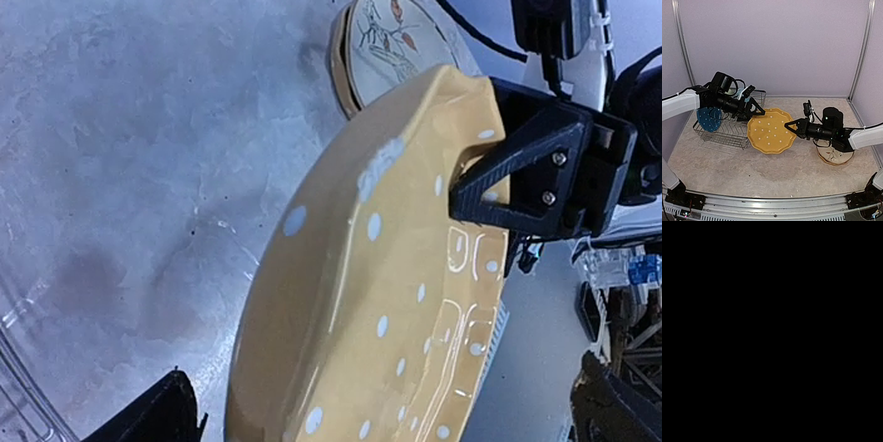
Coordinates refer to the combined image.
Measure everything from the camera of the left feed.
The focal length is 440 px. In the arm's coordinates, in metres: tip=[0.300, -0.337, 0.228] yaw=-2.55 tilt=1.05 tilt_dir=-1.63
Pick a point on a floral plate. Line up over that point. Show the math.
Floral plate: pixel (382, 30)
Where the gripper would land: (128, 334)
Error right in the image ≈ 0.217 m
Error up in the image ≈ 0.312 m
Image right, in the arm's axes = (cos(yaw), sin(yaw)) = (cos(-2.55), sin(-2.55)) = (-0.830, -0.558)
Image up, in the arm's axes = (-sin(yaw), cos(yaw)) = (0.558, -0.830)
Move = error right * image right + error up * image up = 0.217 * (-0.830, -0.558) + 0.312 * (0.558, -0.830) = (-0.006, -0.380) m
New position = tip + move = (0.300, -0.337) + (-0.006, -0.380) = (0.294, -0.717) m
Distance to move = sqrt((-0.006)^2 + (-0.380)^2) = 0.380 m
Already lined up (within 0.02 m)? 0.380 >= 0.02, so no
